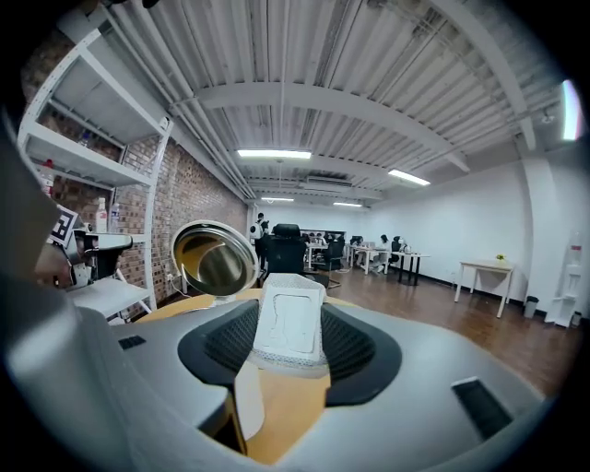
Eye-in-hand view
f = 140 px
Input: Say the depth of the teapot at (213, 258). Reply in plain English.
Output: It's about 0.18 m away.
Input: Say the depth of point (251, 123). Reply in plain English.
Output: It's about 1.86 m away.
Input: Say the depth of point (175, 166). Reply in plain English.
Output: It's about 1.52 m away.
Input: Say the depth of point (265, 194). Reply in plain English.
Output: It's about 4.52 m away.
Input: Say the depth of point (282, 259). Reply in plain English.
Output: It's about 1.67 m away.
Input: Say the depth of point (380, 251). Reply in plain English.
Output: It's about 3.44 m away.
